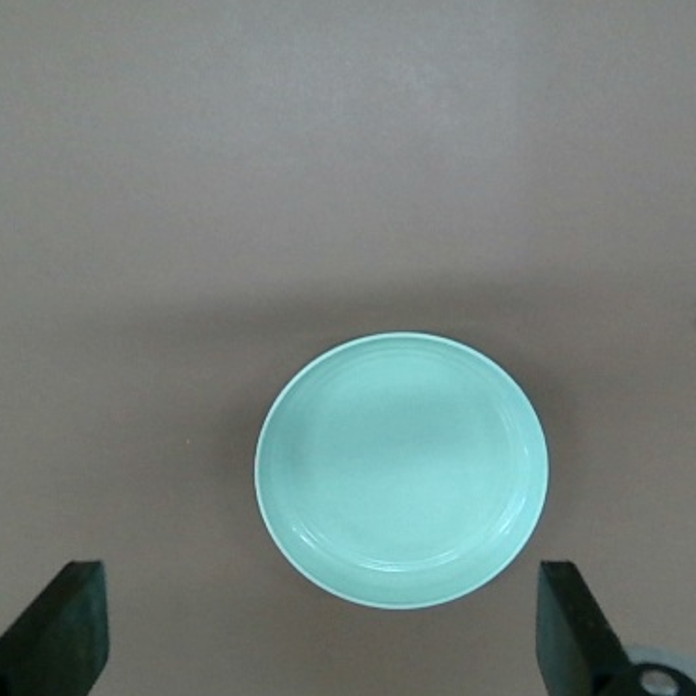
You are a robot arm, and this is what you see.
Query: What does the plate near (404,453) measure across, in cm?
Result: ~19.5 centimetres.
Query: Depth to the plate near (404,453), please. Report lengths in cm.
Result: ~51.1 centimetres.
